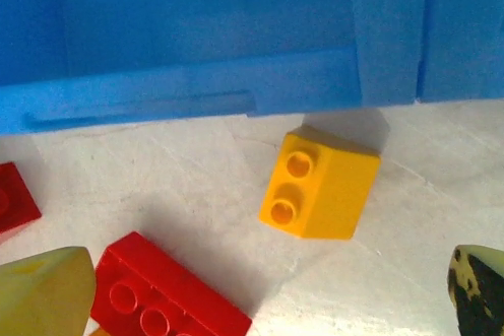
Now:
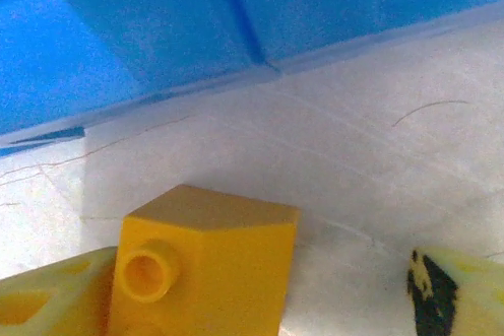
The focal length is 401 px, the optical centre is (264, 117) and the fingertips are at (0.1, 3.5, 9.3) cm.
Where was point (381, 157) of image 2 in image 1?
[442, 128]
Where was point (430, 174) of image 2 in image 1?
[473, 144]
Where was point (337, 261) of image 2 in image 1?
[400, 191]
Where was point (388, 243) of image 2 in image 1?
[436, 184]
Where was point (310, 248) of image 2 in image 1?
[384, 180]
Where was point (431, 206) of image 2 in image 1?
[469, 165]
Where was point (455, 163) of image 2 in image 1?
[492, 140]
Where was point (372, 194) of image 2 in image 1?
[431, 151]
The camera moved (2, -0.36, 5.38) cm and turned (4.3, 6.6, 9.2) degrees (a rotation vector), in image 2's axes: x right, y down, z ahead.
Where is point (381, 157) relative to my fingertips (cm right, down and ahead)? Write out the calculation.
Match in image 1: (442, 128)
Lens distortion: small
Without the rotation = (442, 128) rotated by (-4.3, -6.6, -9.2) degrees = (392, 133)
Disparity in y = 133 − 157 = -24 px
Pixels from centre = 133 − 117 = 16 px
Depth = (focal length × move down − pixels from centre × move ahead) ÷ disparity = (401 × (-0.36) − 16 × 5.38) ÷ (-24) = (-144.36 − 86.08) ÷ (-24) = -230.44 ÷ (-24) = 9.6 cm
Right of the camera = (x − centre x) × depth ÷ focal length = (381 − 264) × 9.6 ÷ 401 = 2.8 cm
Down from the camera = (y − centre y) × depth ÷ focal length = (157 − 117) × 9.6 ÷ 401 = 1.0 cm
From the fingertips = (right, down, depth) − fingertips = (2.8, 1.0, 9.6) − (0.1, 3.5, 9.3) = (2.7, -2.5, 0.3) cm
Between the fingers? no
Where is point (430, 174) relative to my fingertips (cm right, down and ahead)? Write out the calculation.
Match in image 1: (473, 144)
Lens distortion: small
Without the rotation = (473, 144) rotated by (-4.3, -6.6, -9.2) degrees = (422, 143)
Disparity in y = 143 − 174 = -31 px
Pixels from centre = 143 − 117 = 26 px
Depth = (focal length × move down − pixels from centre × move ahead) ÷ disparity = (401 × (-0.36) − 26 × 5.38) ÷ (-31) = (-144.36 − 139.88) ÷ (-31) = -284.24 ÷ (-31) = 9.2 cm
Right of the camera = (x − centre x) × depth ÷ focal length = (430 − 264) × 9.2 ÷ 401 = 3.8 cm
Down from the camera = (y − centre y) × depth ÷ focal length = (174 − 117) × 9.2 ÷ 401 = 1.3 cm
From the fingertips = (right, down, depth) − fingertips = (3.8, 1.3, 9.2) − (0.1, 3.5, 9.3) = (3.7, -2.2, -0.1) cm
Between the fingers? no
